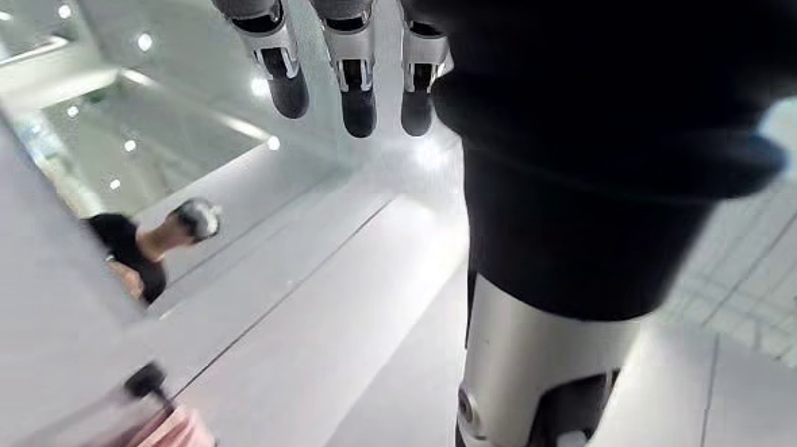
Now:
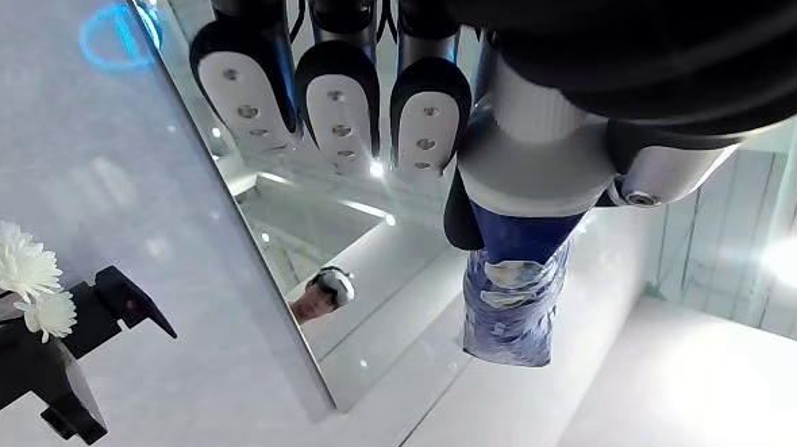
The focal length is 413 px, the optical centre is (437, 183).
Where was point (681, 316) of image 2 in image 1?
hidden
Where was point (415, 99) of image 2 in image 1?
moved
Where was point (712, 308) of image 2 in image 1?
hidden
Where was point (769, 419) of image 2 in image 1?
hidden
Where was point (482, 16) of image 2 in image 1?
on the gripper
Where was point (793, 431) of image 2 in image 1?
hidden
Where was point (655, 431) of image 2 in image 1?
hidden
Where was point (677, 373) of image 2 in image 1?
hidden
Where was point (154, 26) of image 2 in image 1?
out of view
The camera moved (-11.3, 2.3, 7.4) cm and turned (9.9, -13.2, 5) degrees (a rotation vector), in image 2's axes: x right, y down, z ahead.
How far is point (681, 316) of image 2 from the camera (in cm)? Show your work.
Same point in image 1: hidden, so can't triangulate
Estimated depth ≈ 184.1 cm
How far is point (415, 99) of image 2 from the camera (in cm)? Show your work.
Same point in image 1: it moved, so can't triangulate
Estimated depth ≈ 10.5 cm
